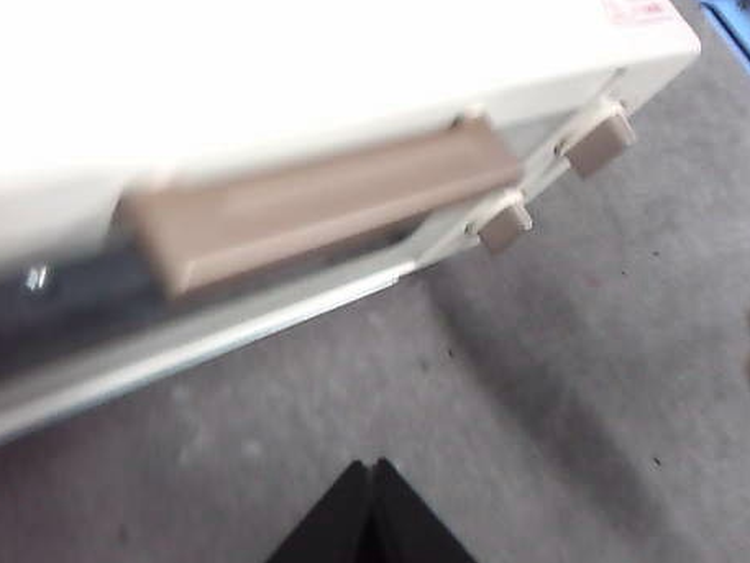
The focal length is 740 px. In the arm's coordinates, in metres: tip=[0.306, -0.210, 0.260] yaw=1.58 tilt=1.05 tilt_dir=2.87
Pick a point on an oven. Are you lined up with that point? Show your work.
Oven: pixel (163, 56)
Spot straight below the gripper: below the image
Gap right in the image ≈ -0.049 m
Gap up in the image ≈ 0.106 m
Image right, in the arm's axes = (cos(yaw), sin(yaw)) = (cos(1.58), sin(1.58)) = (-0.009, 1.000)
Image up, in the arm's axes = (-sin(yaw), cos(yaw)) = (-1.000, -0.009)
Move = gap right · image right + gap up · image up = -0.049 · (-0.009, 1.000) + 0.106 · (-1.000, -0.009) = (-0.106, -0.050) m
Target = tip + move = (0.306, -0.210) + (-0.106, -0.050) = (0.200, -0.260) m
Length of the move = √((-0.106)² + (-0.050)²) = 0.117 m
Lined up (within 0.02 m)? 0.117 ≥ 0.02, so no
